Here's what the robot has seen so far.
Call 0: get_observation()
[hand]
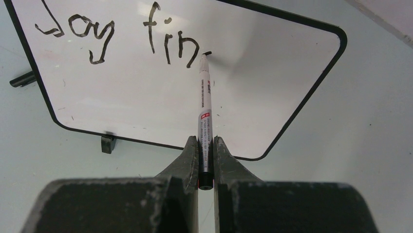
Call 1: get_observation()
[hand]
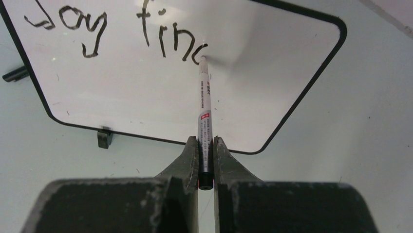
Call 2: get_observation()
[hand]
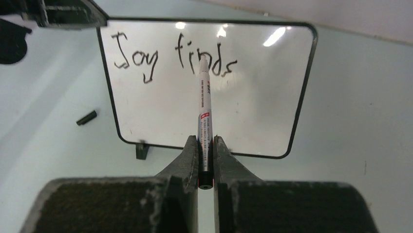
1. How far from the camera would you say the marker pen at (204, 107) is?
149 millimeters
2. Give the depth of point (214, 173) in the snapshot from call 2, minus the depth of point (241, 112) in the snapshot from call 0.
-169 millimeters
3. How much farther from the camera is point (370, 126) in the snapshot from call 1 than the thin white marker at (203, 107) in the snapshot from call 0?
223 millimeters
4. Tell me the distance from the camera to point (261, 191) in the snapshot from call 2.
34 millimeters
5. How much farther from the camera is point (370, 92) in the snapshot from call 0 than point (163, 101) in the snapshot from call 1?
137 millimeters
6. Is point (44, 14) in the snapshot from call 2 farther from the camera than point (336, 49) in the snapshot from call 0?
Yes
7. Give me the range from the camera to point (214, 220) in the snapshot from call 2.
63 millimeters
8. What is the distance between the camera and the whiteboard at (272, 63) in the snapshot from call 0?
203 millimeters
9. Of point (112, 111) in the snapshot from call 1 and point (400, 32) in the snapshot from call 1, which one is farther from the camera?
Point (400, 32) in the snapshot from call 1
